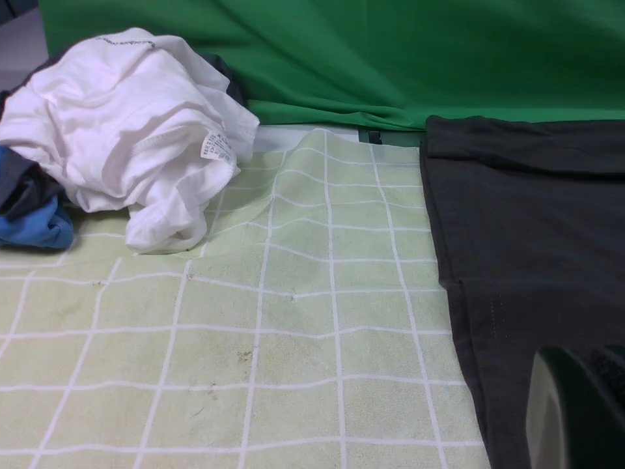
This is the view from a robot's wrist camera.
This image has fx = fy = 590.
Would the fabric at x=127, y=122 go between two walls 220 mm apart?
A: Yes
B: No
A
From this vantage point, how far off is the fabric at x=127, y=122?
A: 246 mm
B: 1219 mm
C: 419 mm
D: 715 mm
C
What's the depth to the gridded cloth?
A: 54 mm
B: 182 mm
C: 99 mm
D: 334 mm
D
